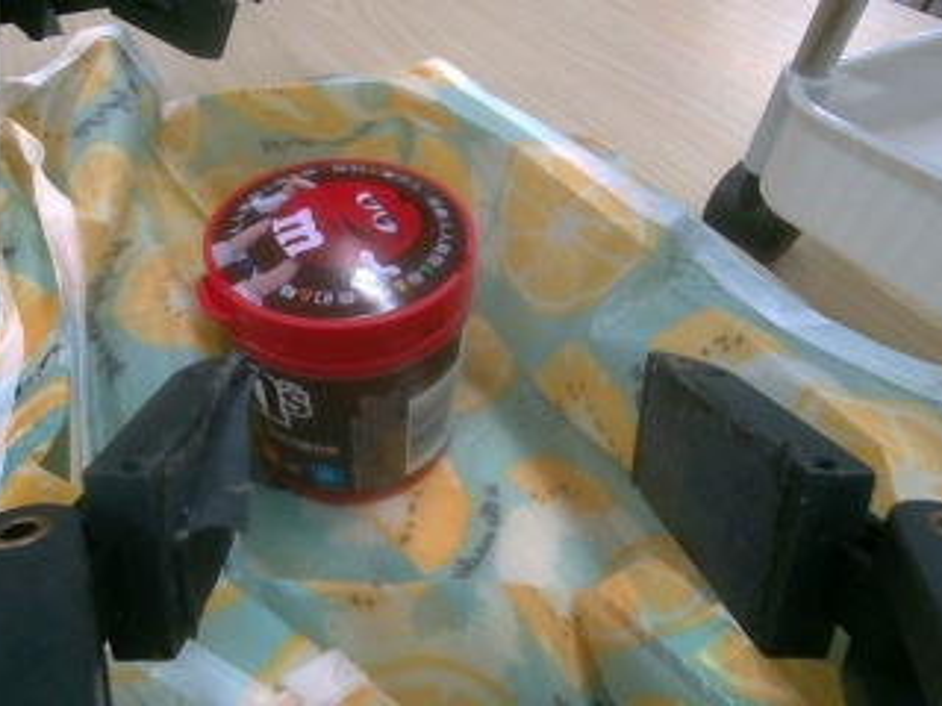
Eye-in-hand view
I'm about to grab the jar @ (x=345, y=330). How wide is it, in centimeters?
roughly 5.9 cm
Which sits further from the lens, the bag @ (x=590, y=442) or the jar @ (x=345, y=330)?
the bag
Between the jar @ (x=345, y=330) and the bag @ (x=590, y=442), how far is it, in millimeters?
roughly 90 mm
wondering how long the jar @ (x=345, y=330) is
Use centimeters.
roughly 8.9 cm
